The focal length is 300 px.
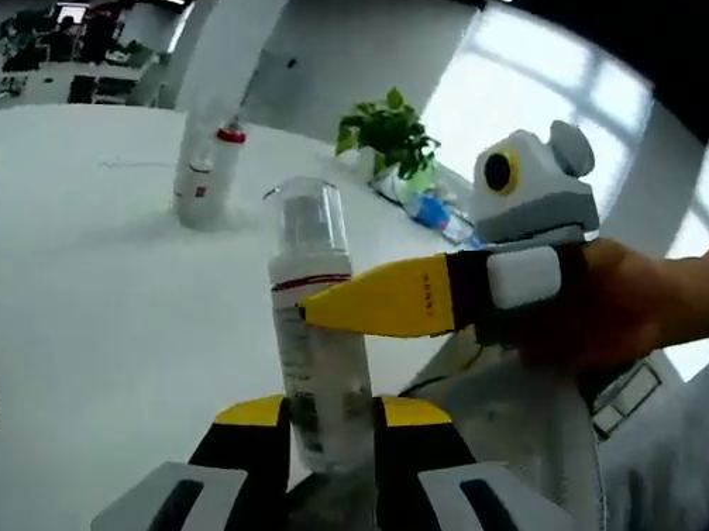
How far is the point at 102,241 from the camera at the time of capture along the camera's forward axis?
250 millimetres

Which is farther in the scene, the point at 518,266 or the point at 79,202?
the point at 79,202

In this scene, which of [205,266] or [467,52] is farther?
[467,52]

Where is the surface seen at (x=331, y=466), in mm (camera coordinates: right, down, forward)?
(-7, 75, 93)

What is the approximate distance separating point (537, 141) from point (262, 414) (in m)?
0.19

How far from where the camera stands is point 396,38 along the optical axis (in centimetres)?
225.3

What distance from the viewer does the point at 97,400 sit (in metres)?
0.14

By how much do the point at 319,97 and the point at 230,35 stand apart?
3.782 ft

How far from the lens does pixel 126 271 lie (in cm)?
24.3

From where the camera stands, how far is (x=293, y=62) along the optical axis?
2.83 m

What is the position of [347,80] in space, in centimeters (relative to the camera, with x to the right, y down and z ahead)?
(-4.2, -183.7, 258.1)

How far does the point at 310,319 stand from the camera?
3.70 inches

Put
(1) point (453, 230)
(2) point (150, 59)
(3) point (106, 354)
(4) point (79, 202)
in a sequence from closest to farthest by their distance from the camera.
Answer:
(3) point (106, 354) < (4) point (79, 202) < (1) point (453, 230) < (2) point (150, 59)

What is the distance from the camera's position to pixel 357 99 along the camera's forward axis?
257.8 centimetres

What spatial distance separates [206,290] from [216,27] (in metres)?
2.85

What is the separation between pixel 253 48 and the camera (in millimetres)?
2241

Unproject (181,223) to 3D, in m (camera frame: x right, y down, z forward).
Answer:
(-0.235, -0.058, 0.356)

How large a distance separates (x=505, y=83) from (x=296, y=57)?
2.29 m

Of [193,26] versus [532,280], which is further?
[193,26]

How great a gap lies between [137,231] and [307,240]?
1.040ft

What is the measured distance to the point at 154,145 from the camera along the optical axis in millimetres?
530

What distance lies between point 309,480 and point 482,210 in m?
0.22

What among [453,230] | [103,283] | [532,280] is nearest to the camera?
[532,280]
